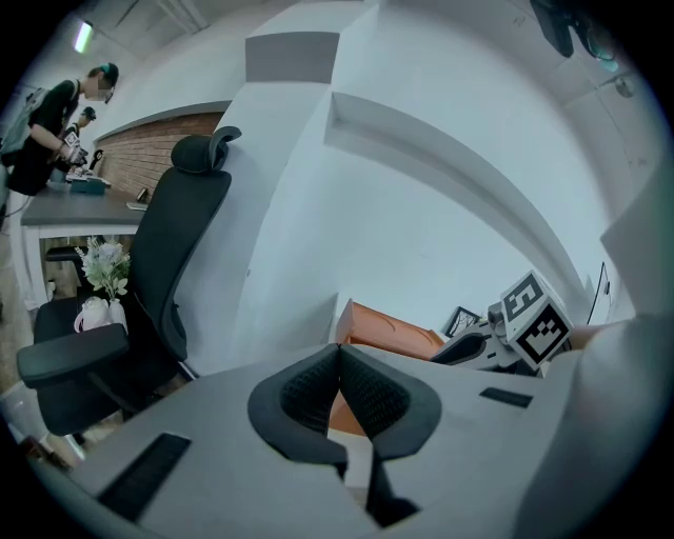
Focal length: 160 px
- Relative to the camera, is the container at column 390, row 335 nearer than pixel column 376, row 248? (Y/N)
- Y
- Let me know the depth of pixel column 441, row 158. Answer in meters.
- 0.585 meters
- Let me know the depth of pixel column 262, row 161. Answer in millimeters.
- 452 millimeters
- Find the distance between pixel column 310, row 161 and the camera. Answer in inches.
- 23.2 inches
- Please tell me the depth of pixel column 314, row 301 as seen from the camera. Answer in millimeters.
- 710 millimeters
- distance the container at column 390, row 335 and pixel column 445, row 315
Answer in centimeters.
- 59.8 centimeters
